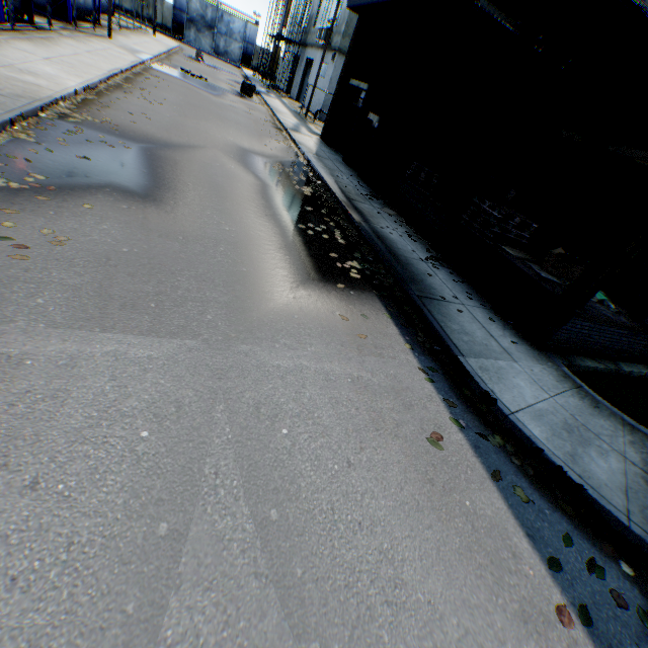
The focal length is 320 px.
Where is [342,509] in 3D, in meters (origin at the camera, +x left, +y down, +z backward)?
(-0.17, 1.66, -2.90)

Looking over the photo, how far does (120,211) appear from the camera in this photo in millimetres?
5414

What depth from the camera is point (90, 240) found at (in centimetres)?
453

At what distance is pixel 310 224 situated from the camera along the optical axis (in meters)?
8.20

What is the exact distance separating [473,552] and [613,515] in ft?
7.16

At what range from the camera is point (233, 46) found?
162 ft

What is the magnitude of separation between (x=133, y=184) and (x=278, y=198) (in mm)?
3624

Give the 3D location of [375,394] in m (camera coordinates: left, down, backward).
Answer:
(-0.67, 0.92, -4.22)

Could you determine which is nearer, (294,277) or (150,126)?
(294,277)

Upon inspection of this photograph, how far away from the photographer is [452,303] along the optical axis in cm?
706

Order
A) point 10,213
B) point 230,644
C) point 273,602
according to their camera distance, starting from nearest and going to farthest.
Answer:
point 230,644 → point 273,602 → point 10,213

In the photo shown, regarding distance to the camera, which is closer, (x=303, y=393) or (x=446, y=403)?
(x=303, y=393)

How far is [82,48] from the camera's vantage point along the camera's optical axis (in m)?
14.3

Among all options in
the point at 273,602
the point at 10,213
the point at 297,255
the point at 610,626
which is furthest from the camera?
the point at 297,255

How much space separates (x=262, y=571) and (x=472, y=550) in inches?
78.7

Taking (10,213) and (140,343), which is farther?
(10,213)

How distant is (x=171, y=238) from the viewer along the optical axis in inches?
210

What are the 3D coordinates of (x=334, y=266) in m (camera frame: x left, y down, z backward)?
(-0.22, -1.20, -6.79)

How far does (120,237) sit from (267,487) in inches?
167

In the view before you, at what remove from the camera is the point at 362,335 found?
516cm

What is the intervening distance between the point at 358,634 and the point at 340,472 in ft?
3.81

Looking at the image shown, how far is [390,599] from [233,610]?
119 centimetres

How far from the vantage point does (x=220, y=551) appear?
2340 mm
